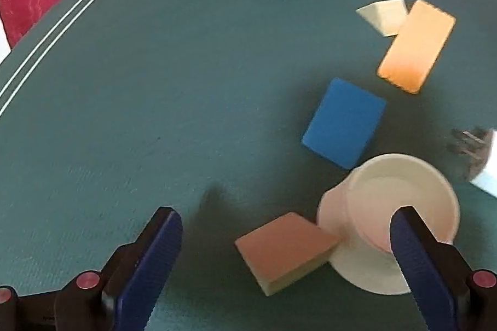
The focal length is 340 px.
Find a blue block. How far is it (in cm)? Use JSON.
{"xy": [343, 129], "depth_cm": 16.4}
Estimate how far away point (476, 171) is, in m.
0.16
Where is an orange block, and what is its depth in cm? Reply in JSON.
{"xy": [417, 45], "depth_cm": 20.2}
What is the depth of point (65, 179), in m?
0.14
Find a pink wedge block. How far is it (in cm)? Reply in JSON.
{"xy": [287, 253], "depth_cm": 12.4}
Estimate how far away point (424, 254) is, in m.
0.08
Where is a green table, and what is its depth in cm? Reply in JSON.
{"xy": [177, 75], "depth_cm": 20.0}
